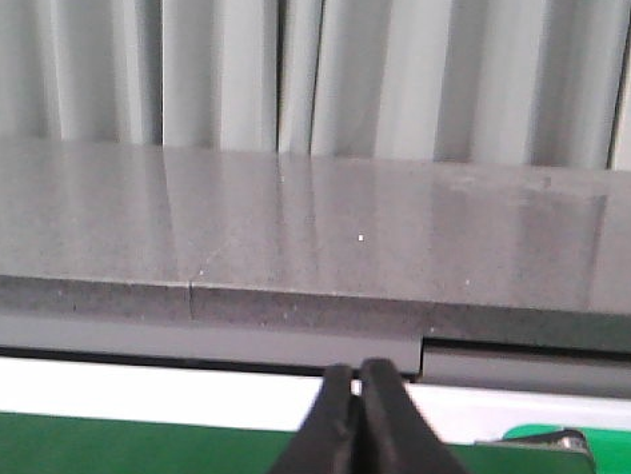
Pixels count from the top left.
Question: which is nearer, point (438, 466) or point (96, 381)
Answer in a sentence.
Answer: Of point (438, 466) and point (96, 381), the one in front from the camera's view is point (438, 466).

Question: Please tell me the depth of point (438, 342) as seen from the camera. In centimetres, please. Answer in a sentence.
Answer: The z-distance from the camera to point (438, 342) is 63.2 cm.

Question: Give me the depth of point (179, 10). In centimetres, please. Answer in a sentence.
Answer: In this image, the depth of point (179, 10) is roughly 114.9 cm.

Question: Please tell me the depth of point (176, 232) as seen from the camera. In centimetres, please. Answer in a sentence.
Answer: Point (176, 232) sits 75.0 cm from the camera.

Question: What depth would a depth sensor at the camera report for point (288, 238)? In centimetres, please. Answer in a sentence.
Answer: From where the picture was taken, point (288, 238) is about 74.5 cm away.

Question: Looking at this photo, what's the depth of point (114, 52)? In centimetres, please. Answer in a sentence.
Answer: The range from the camera to point (114, 52) is 121.0 cm.

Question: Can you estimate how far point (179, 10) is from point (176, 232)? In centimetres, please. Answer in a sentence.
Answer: Point (176, 232) and point (179, 10) are 55.9 cm apart.

